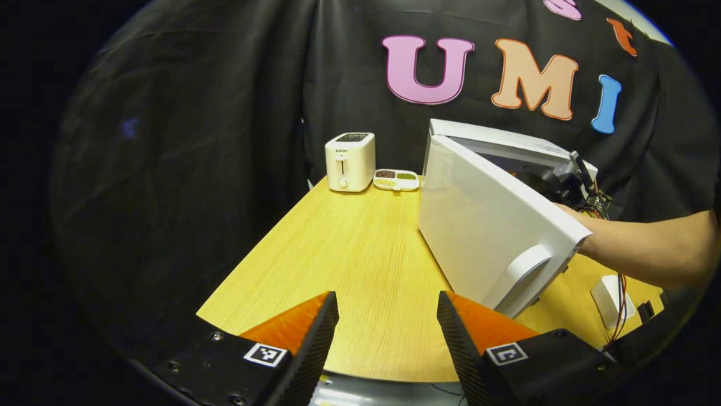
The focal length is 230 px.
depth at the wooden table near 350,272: 0.389 m
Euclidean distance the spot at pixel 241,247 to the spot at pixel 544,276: 0.696 m
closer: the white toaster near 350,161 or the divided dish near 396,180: the white toaster
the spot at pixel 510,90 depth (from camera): 0.561 m
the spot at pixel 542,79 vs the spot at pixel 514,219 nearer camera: the spot at pixel 514,219
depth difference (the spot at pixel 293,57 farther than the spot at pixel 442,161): 0.255 m
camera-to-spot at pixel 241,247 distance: 0.607 m
